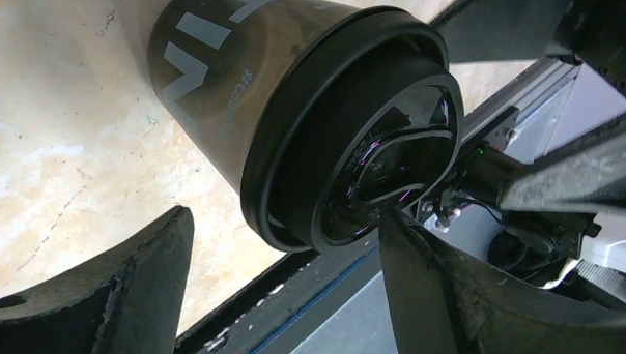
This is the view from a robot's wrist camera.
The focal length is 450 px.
Input: What's the distance between the spot at pixel (164, 207) and the spot at pixel (295, 321) (inches)? A rough figure will do.
Output: 9 inches
Input: Estimate depth: the spot at pixel (621, 266). Give it in inches. A rough figure will do.
Output: 17 inches
Input: Please compute the straight-line distance between the spot at pixel (362, 295) and the spot at pixel (35, 58). Give it in inches. A rough figure will do.
Output: 17 inches
Input: Find the depth of the spot at pixel (164, 207). Give it in inches. A rough figure will do.
Output: 10 inches
Input: What is the distance between the camera and the spot at pixel (295, 321) (inches)? A rough figure will do.
Output: 17 inches
Input: For the spot at pixel (362, 295) and the spot at pixel (35, 58), which is farther from the camera?
Output: the spot at pixel (362, 295)
